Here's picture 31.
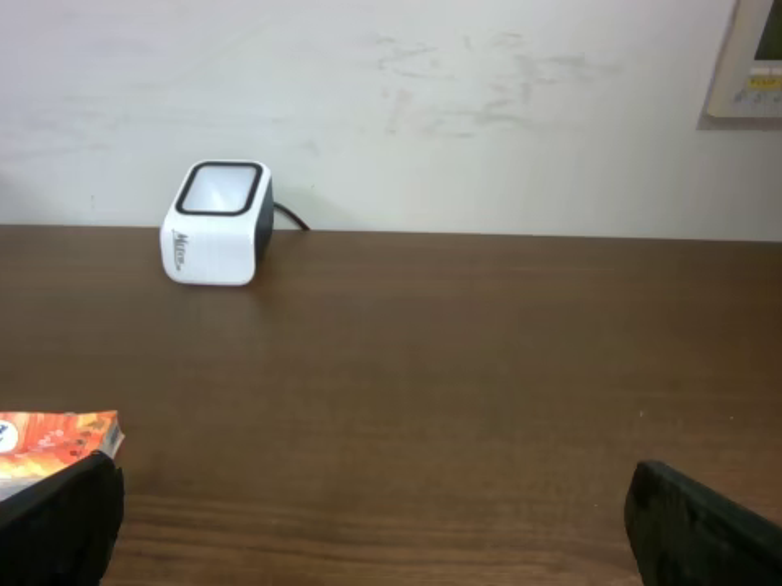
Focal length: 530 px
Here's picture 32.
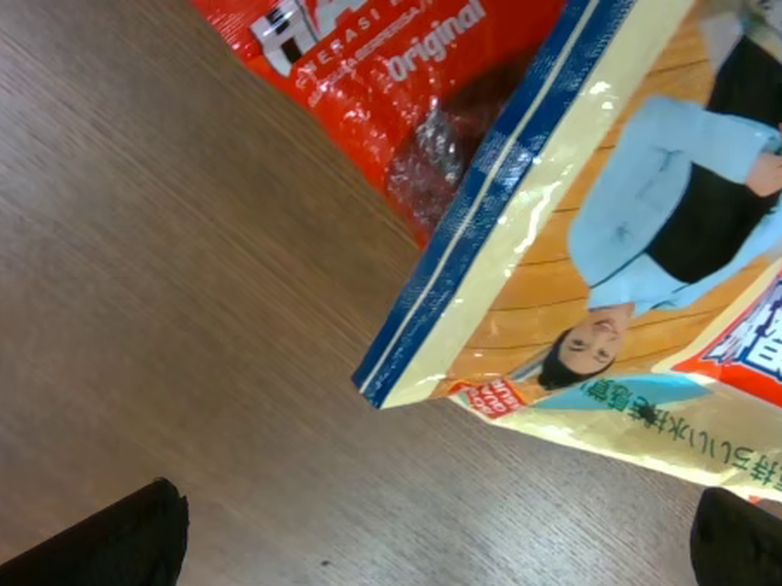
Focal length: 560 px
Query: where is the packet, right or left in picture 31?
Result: Left.
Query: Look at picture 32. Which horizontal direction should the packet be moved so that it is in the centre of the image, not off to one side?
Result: Left.
